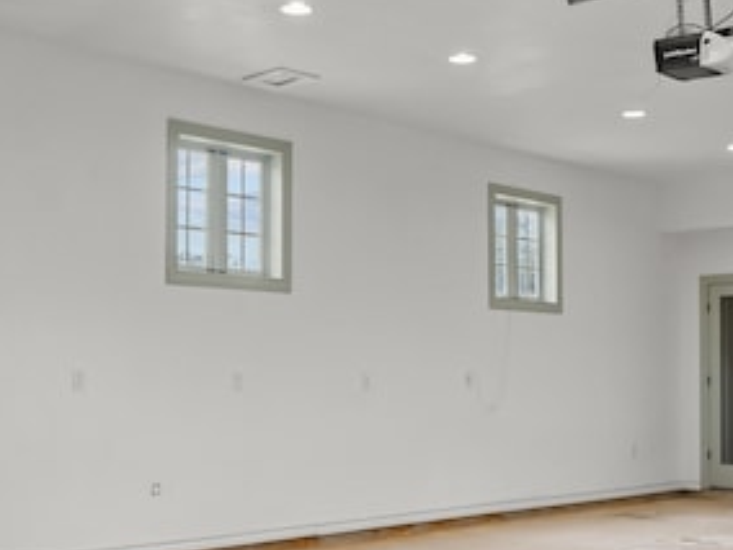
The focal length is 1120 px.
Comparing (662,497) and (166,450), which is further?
(662,497)

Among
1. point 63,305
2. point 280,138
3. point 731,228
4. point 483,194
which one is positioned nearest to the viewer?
point 63,305

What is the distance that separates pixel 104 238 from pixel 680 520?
5.56m

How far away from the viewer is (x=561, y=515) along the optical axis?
389 inches

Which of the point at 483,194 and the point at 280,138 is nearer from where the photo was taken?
the point at 280,138

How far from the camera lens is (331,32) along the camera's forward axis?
21.3 ft

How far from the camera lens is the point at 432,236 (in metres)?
9.07

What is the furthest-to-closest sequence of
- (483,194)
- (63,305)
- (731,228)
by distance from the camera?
1. (731,228)
2. (483,194)
3. (63,305)

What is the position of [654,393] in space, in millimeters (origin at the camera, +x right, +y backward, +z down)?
(2936, -11385, 1213)

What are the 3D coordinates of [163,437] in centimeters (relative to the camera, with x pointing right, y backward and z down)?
(-129, -711, 104)

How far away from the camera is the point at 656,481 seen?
11343 millimetres

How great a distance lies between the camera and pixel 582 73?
7340 millimetres

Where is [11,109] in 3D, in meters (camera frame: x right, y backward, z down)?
(-2.07, -6.54, -0.96)

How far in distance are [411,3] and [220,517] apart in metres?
3.56

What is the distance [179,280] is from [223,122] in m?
1.15

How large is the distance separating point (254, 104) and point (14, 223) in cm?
202

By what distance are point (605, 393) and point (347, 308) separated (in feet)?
11.6

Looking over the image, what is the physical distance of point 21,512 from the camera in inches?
252

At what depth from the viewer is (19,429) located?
21.1ft

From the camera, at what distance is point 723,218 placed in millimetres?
11062

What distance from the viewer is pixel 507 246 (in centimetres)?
1003

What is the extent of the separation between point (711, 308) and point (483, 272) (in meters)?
3.29

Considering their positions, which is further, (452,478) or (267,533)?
(452,478)
